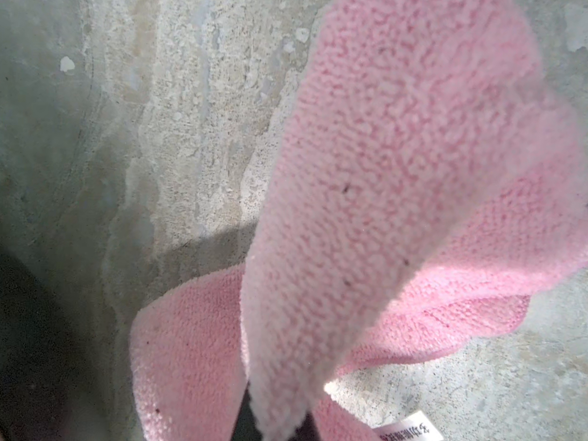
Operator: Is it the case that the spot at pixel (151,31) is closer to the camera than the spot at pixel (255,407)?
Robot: No.
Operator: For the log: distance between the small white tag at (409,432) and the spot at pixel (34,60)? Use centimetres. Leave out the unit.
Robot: 26.3
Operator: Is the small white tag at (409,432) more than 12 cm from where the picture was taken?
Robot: Yes.
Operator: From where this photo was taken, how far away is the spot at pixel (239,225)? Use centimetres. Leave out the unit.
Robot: 16.1
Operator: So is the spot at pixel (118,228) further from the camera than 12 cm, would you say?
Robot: Yes.
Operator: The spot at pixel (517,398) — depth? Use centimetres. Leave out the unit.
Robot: 16.6
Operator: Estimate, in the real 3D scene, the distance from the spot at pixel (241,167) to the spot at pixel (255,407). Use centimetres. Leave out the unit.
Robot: 10.6
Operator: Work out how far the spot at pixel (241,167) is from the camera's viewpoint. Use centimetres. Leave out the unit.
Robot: 15.5
